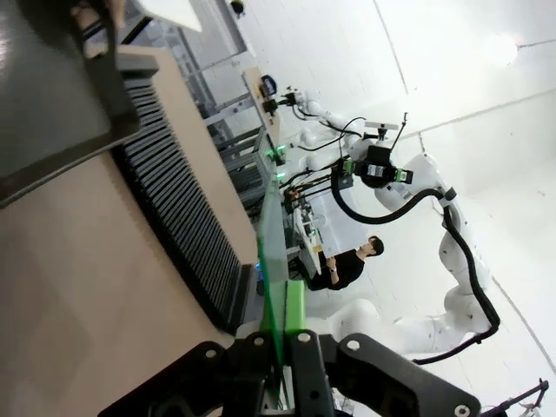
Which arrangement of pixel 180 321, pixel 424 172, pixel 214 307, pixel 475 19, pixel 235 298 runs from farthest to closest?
pixel 475 19
pixel 424 172
pixel 235 298
pixel 214 307
pixel 180 321

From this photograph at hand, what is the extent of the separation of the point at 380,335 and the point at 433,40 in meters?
4.147

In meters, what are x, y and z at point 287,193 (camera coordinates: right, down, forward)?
(0.079, -0.154, 2.450)

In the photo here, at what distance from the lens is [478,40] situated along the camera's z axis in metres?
3.285

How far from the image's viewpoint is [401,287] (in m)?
3.506

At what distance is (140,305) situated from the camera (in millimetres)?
335

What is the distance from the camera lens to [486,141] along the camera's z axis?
13.023 ft

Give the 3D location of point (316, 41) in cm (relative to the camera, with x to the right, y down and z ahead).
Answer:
(49.1, -217.2, 355.9)

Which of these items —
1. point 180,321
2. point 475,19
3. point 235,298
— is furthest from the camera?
point 475,19

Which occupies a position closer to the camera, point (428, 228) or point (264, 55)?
point (264, 55)

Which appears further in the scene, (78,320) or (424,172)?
(424,172)

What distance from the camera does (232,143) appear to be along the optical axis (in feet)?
9.538

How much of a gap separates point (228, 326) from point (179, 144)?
13.03 inches

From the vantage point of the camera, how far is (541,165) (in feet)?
13.181

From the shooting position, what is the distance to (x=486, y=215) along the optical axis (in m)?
3.802

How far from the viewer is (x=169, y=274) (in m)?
0.419

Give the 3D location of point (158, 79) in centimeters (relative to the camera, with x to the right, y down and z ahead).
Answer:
(-23.8, -26.6, 55.9)

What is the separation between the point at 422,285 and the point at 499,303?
979 millimetres

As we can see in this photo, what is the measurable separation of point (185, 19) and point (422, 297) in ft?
11.366

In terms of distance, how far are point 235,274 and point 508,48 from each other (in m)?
3.500

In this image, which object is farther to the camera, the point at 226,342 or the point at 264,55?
the point at 264,55

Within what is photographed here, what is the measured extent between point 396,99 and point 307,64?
1.280 m

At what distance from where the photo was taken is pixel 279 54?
366.4cm
